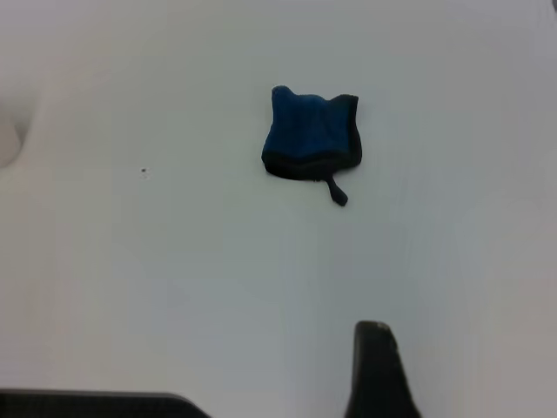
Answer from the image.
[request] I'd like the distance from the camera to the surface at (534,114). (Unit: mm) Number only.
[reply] 619
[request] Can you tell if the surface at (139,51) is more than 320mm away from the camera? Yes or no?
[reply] yes
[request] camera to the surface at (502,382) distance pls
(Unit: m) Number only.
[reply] 0.46
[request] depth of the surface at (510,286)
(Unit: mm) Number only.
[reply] 506
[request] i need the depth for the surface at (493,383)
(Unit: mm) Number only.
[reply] 458
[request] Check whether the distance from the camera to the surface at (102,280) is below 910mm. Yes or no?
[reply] yes
